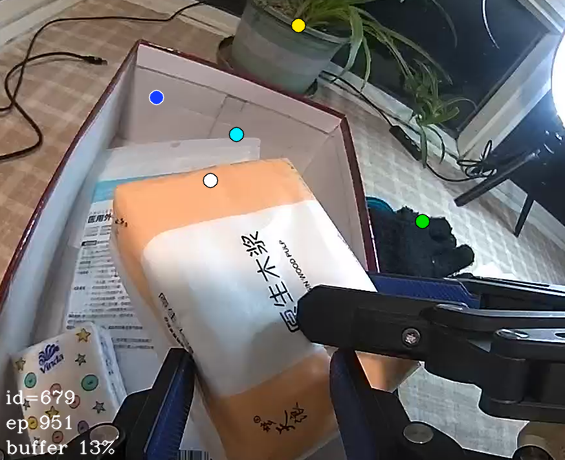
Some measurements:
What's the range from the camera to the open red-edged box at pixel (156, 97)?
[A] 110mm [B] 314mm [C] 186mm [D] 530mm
[B]
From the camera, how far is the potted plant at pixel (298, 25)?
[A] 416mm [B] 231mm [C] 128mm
[A]
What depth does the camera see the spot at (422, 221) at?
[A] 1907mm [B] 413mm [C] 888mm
[B]
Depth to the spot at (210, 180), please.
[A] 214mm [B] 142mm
[B]
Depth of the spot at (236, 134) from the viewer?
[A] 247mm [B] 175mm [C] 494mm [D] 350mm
[D]
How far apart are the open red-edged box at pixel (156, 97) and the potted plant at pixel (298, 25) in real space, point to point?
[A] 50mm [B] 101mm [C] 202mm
[C]
